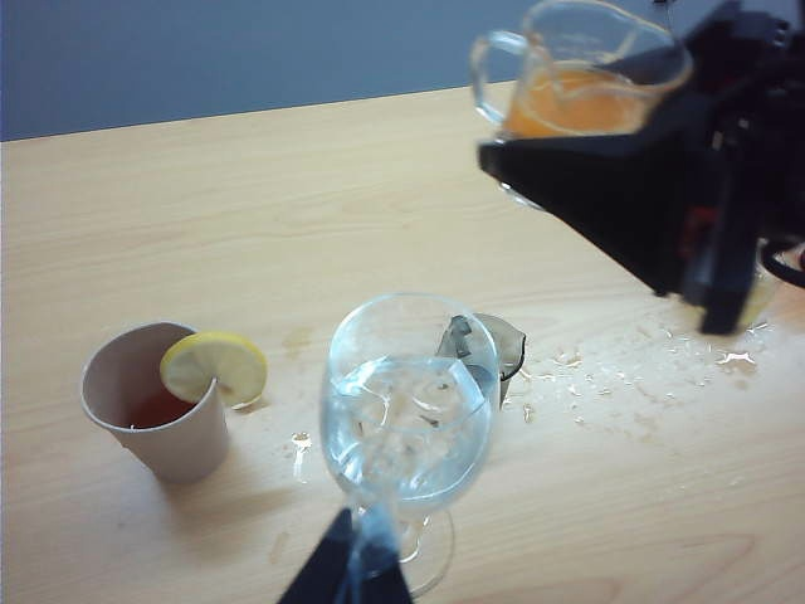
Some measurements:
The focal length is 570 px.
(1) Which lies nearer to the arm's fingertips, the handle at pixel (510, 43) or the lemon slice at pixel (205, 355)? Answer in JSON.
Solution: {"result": "handle"}
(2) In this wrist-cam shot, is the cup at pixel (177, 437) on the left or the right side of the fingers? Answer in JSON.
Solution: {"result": "left"}
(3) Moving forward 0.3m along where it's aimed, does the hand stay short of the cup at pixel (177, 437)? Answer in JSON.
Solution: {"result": false}
